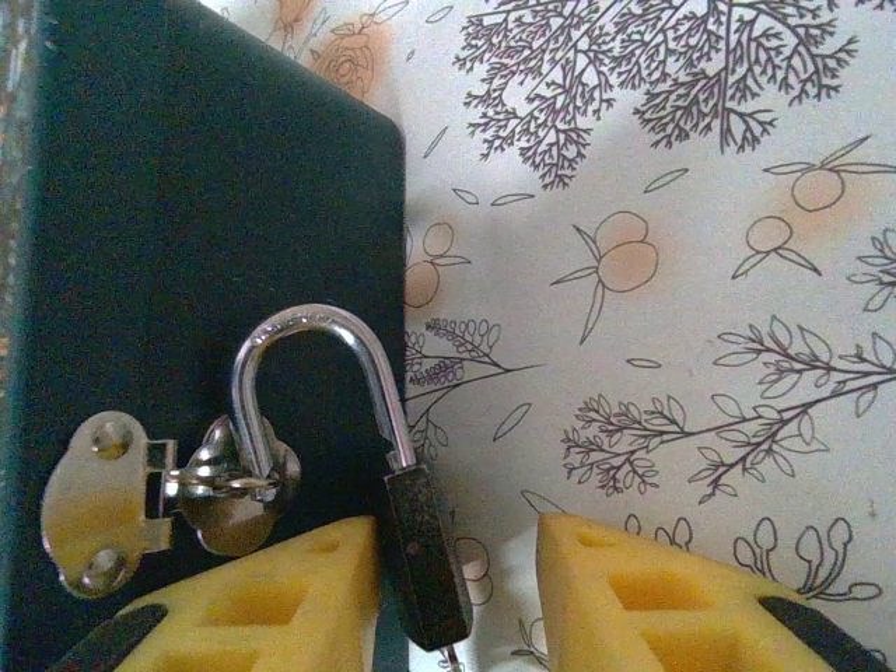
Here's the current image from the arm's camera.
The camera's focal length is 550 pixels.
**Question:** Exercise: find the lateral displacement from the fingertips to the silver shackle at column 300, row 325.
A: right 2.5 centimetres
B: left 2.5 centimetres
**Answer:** B

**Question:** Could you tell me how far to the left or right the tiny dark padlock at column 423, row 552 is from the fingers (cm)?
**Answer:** left 0.6 centimetres

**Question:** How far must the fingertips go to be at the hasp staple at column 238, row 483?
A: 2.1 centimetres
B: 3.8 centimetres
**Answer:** B

